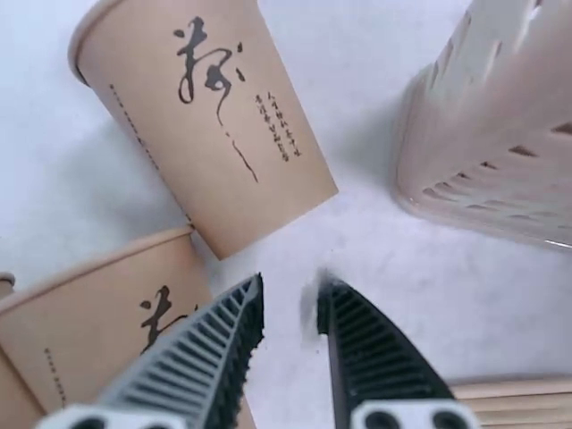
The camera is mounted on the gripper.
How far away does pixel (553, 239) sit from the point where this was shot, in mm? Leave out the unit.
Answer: 162
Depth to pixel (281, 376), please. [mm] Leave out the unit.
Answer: 176
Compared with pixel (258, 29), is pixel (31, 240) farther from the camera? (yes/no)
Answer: Yes.
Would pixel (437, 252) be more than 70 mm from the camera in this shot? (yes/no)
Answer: Yes.
